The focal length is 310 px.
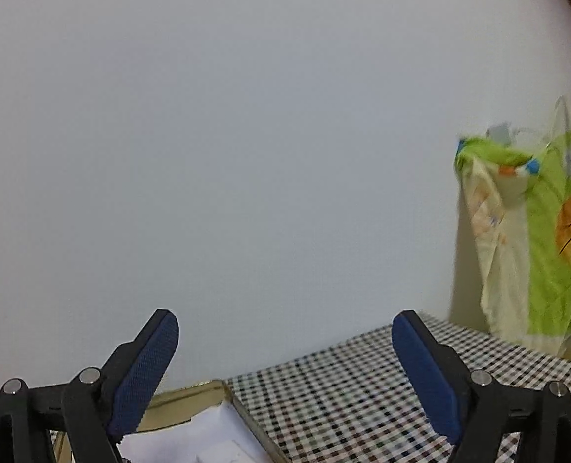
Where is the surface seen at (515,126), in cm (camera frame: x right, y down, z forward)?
(56.4, -25.1, 56.2)

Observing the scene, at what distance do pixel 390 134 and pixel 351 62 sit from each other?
0.424ft

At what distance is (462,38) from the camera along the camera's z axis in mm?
488

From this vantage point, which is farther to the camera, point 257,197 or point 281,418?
point 257,197

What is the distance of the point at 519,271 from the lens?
1.520 ft

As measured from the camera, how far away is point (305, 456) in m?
0.226

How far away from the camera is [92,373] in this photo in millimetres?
65

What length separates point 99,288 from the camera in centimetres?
34.4

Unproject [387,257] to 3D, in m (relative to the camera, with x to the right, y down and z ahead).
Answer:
(0.158, 0.042, 0.459)

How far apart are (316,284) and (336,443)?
22.8 cm

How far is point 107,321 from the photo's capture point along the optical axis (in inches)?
13.69

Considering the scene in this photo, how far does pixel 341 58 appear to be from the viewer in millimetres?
410

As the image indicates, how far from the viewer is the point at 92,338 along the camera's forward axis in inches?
13.45

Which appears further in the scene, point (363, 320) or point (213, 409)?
point (363, 320)

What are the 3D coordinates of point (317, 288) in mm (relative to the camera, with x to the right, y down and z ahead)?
(45, 80, 428)

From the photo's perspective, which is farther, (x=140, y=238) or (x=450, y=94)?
(x=450, y=94)

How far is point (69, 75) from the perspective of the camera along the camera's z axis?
298 millimetres

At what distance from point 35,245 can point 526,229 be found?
0.831m

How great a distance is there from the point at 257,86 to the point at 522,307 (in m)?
0.615

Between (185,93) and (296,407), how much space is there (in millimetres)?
406

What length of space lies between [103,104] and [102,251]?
0.627 feet
